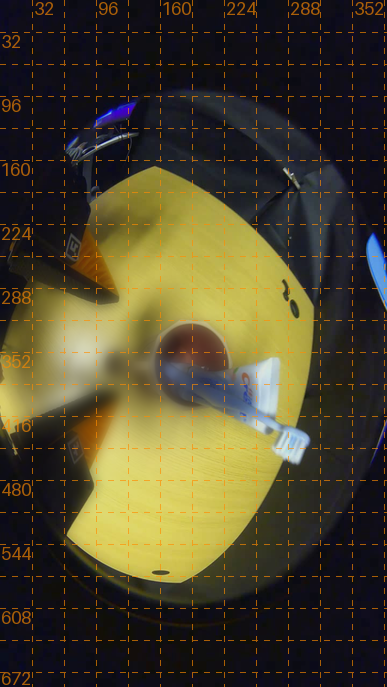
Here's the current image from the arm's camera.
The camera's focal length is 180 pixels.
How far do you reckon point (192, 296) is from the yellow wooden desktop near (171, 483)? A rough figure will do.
13 inches.
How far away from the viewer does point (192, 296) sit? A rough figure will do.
11 inches.
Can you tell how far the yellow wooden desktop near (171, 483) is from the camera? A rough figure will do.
8 inches.
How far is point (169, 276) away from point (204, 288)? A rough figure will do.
3 inches.
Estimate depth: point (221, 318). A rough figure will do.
12 inches.
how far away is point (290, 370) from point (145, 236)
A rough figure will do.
18 inches.
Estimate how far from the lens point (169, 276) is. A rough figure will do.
11 inches.
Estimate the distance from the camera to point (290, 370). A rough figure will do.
13 inches.
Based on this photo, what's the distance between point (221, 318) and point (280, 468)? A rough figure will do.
15 inches.
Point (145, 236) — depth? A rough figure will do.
11 inches.
